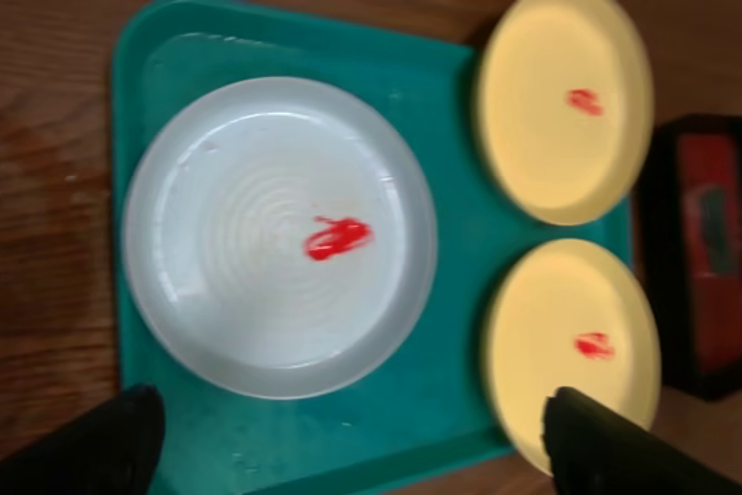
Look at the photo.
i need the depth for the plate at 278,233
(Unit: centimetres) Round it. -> 27 cm
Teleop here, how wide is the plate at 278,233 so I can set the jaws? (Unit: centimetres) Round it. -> 19 cm
